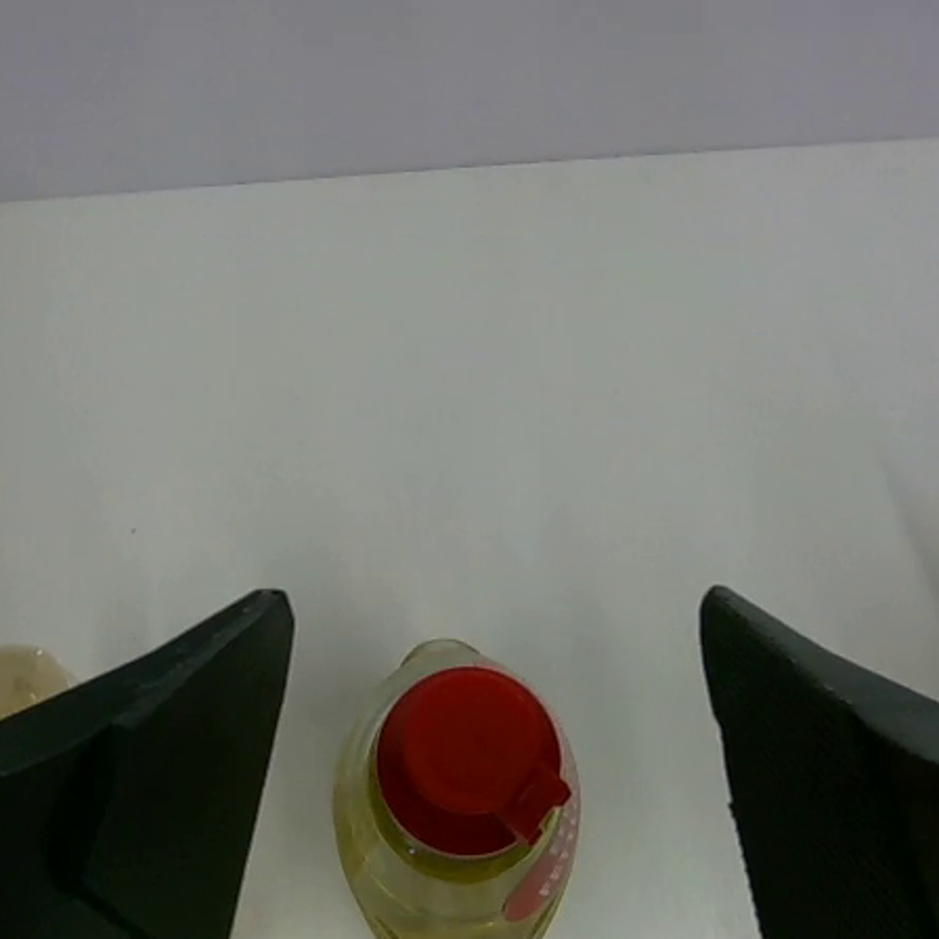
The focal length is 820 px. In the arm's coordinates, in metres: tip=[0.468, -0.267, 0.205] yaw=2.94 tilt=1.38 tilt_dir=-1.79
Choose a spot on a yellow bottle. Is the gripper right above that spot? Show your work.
Yellow bottle: at (455, 801)
Spot straight below the gripper: (453, 789)
Offset right in the image ≈ -0.006 m
Offset up in the image ≈ -0.036 m
Image right, in the arm's axes = (cos(yaw), sin(yaw)) = (cos(2.94), sin(2.94)) = (-0.980, 0.200)
Image up, in the arm's axes = (-sin(yaw), cos(yaw)) = (-0.200, -0.980)
Move = offset right * image right + offset up * image up = -0.006 * (-0.980, 0.200) + (-0.036) * (-0.200, -0.980) = (0.013, 0.034) m
New position = tip + move = (0.468, -0.267) + (0.013, 0.034) = (0.481, -0.233) m
Length of the move = sqrt(0.013^2 + 0.034^2) = 0.036 m
Lined up (within 0.02 m)? 0.036 >= 0.02, so no
